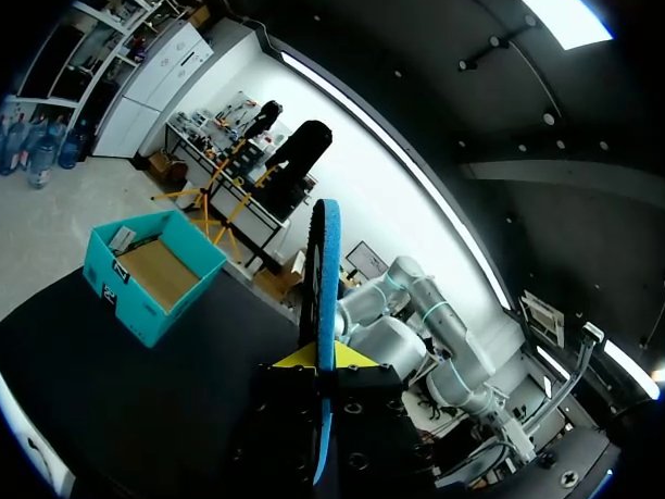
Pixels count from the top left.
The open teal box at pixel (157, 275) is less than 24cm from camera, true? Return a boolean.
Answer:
false
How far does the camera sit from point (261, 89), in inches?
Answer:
108.3in
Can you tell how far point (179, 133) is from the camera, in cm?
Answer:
230.6cm
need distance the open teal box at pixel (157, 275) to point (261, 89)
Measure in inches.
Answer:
132.2in
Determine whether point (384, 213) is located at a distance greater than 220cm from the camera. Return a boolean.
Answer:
true
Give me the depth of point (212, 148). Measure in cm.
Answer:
252.3cm
